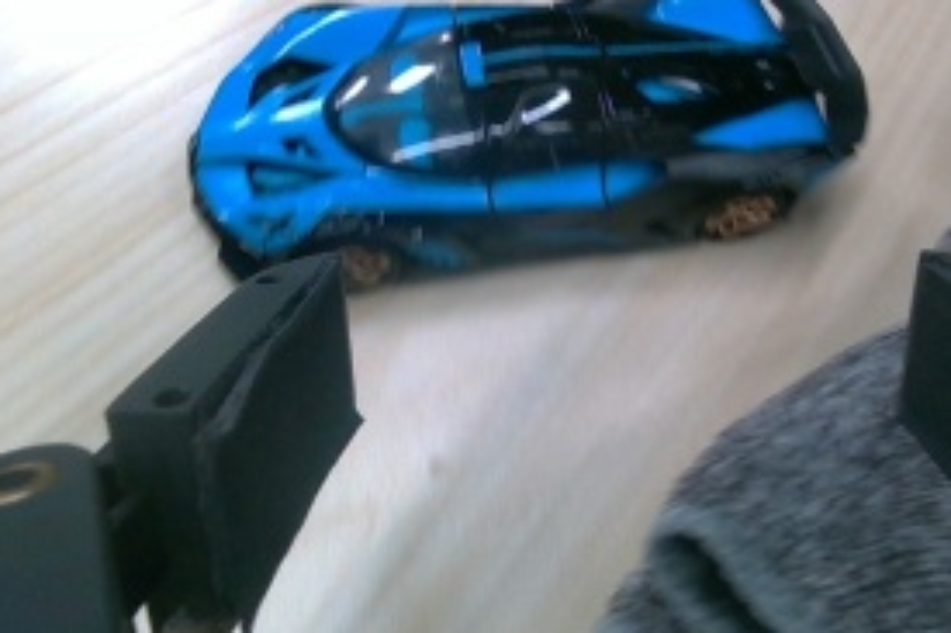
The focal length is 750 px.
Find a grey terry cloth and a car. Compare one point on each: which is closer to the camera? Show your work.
Grey terry cloth: pixel (824, 558), depth ≈ 10.3 cm
Car: pixel (434, 136), depth ≈ 16.2 cm
Comparison: 10.3 < 16.2
Closer: grey terry cloth
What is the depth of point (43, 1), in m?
0.20
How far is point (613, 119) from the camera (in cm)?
16.2
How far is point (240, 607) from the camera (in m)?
0.07
